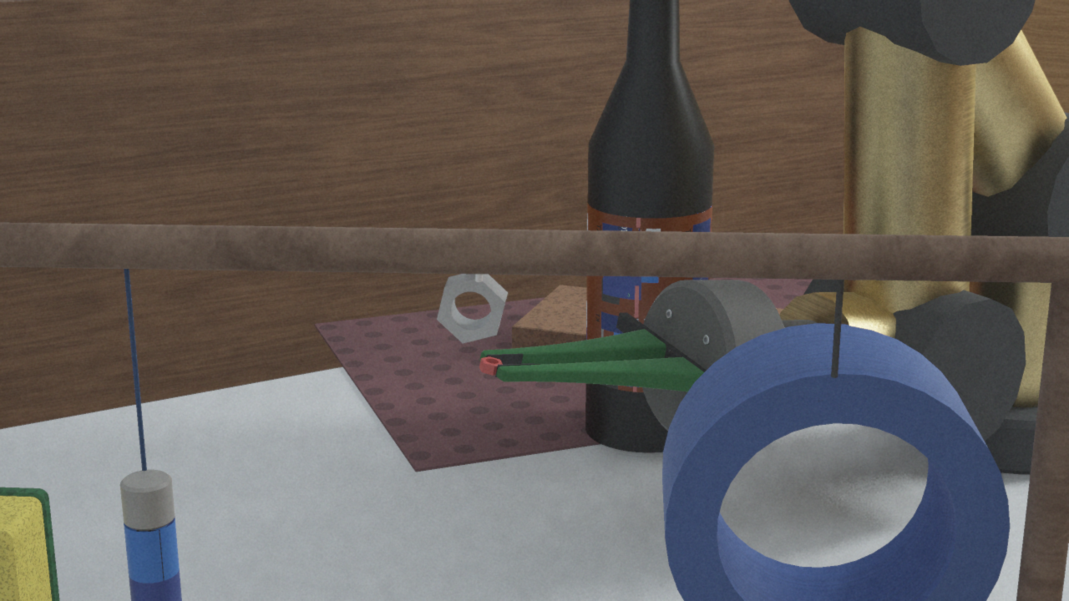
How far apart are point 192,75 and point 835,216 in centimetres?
77.2

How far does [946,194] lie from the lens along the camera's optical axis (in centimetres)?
80.5

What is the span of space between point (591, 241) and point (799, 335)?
3.62 inches

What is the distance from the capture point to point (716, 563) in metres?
0.49

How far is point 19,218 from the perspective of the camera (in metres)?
1.29

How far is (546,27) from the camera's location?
148.1 centimetres

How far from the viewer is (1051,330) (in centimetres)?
45.4

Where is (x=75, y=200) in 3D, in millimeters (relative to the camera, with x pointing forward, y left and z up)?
(1305, 399, 87)

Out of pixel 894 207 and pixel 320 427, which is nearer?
pixel 894 207

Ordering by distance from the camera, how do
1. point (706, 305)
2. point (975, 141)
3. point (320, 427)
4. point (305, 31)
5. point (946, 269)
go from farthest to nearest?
point (305, 31) > point (320, 427) > point (975, 141) > point (706, 305) > point (946, 269)

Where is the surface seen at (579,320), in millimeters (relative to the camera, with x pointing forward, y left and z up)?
(1091, -32, -14)

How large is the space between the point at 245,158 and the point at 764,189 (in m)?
0.60

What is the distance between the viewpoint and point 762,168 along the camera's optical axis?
1.66 metres

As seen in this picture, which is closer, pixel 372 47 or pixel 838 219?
pixel 372 47

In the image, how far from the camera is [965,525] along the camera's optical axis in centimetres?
47.8

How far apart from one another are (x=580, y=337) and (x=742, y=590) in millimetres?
572

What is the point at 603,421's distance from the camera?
0.94 meters

